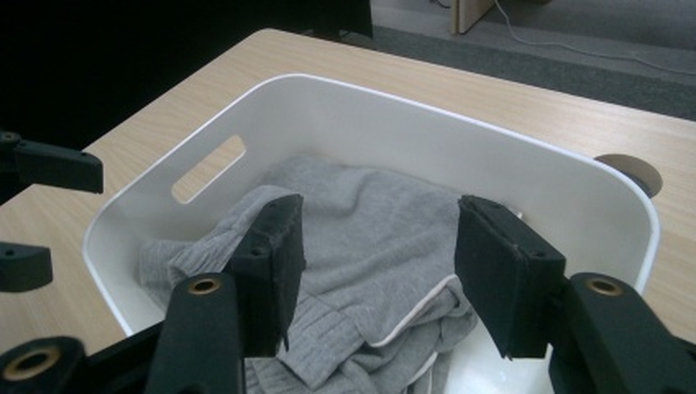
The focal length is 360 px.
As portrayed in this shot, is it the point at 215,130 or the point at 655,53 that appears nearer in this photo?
the point at 215,130

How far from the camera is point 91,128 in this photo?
928 millimetres

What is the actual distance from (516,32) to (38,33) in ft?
5.473

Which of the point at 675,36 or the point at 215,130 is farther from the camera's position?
the point at 675,36

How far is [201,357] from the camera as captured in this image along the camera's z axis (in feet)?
0.164

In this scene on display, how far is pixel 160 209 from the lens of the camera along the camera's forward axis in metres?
0.265

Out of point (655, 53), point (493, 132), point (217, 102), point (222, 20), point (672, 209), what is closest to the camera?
point (493, 132)

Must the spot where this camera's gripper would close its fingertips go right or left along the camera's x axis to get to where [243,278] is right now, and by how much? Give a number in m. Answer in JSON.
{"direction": "left", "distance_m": 0.029}

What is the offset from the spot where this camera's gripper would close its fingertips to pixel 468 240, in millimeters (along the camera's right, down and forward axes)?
(22, 5, -21)

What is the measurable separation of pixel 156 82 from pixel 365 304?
3.441 ft

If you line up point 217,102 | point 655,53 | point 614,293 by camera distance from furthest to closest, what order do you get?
point 655,53 → point 217,102 → point 614,293

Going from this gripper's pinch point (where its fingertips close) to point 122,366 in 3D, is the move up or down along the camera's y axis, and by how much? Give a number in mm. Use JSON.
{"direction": "down", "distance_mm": 22}

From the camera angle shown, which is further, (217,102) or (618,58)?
(618,58)

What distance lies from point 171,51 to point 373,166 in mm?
952

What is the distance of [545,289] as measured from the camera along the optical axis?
69 mm

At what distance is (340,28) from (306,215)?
4.980 feet

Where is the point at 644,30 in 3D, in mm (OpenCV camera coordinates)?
(1173, -658, 1401)

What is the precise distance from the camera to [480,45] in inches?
61.90

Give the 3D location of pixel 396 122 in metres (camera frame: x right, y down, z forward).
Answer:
(0.035, -0.053, 0.254)

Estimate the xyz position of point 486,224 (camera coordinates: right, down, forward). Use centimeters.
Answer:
(3.3, 0.7, 8.5)

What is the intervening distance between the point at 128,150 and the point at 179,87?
128 millimetres

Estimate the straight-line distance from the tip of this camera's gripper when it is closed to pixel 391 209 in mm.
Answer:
149

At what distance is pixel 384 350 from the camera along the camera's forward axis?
0.663 ft

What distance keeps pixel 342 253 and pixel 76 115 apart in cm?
96.7

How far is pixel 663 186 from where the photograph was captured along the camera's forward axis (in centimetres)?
26.3

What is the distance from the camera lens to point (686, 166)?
269 mm

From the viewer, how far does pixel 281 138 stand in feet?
1.081
